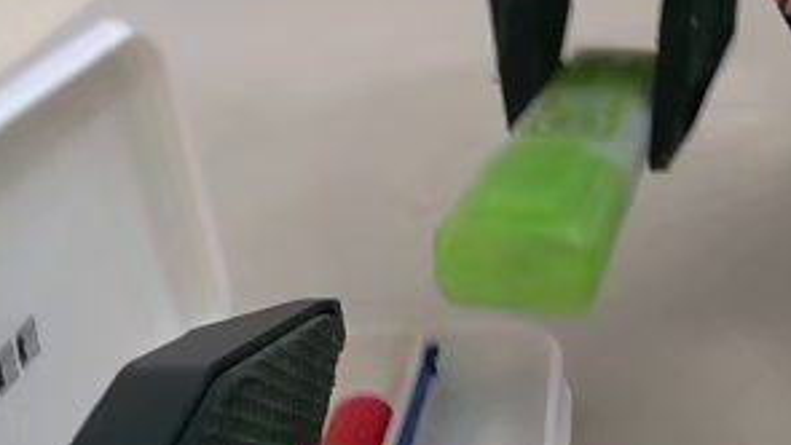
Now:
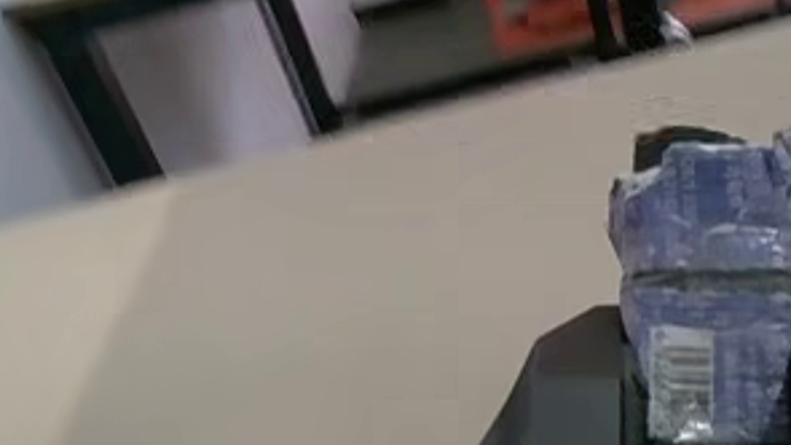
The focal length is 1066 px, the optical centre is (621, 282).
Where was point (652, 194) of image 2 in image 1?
moved
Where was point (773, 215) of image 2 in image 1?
moved
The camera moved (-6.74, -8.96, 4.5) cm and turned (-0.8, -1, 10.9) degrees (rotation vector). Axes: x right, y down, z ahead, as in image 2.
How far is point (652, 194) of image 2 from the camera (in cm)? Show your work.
In image 1: it moved, so can't triangulate
Estimated depth ≈ 9.4 cm
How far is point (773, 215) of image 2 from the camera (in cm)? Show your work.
In image 1: it moved, so can't triangulate
Estimated depth ≈ 9.3 cm
